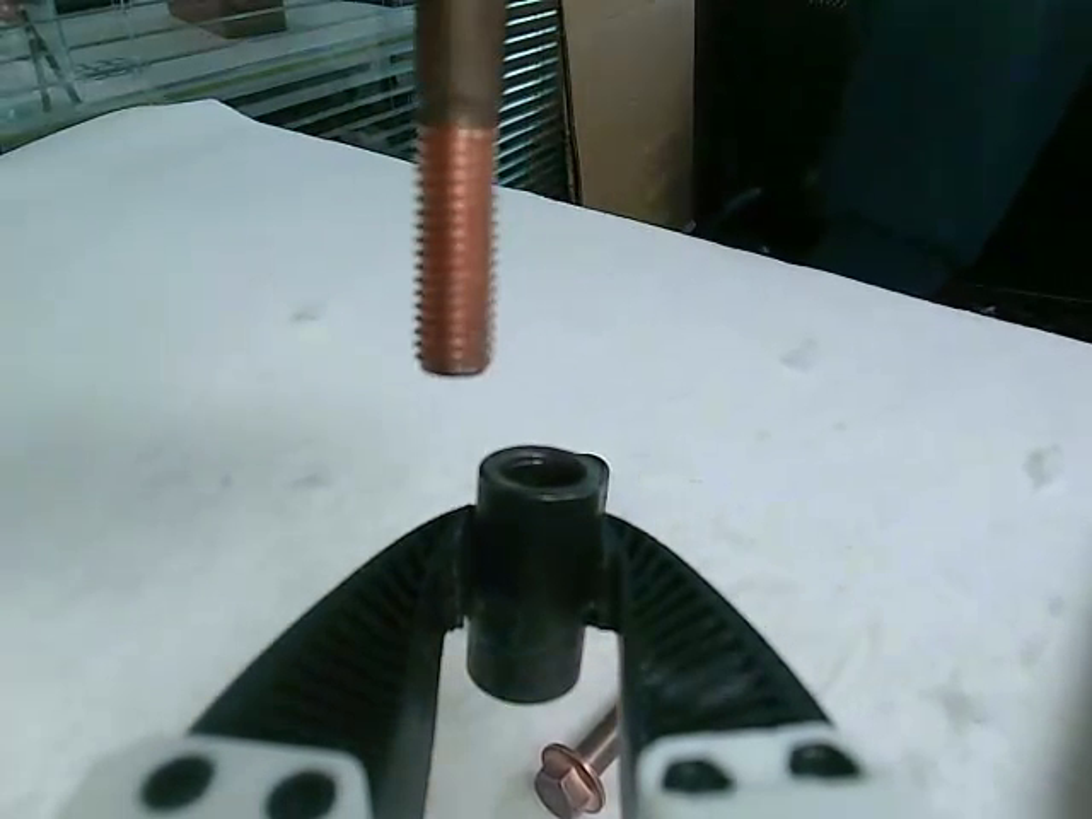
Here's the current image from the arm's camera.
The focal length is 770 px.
Operator: Actual length of the upright black sleeve seen at 534,572, please. No need to be exact.
Robot: Roughly 42 millimeters at its longest.
Operator: I want to know how far the upright black sleeve seen at 534,572 is from the camera. No need to be exact.
Robot: Approximately 118 millimeters.
Operator: Width of the upright black sleeve seen at 534,572 please. No need to be exact.
Robot: 22 millimeters wide.
Operator: The spare bolt seen at 574,775 — depth? No need to be exact.
Robot: It's roughly 199 millimeters from the lens.
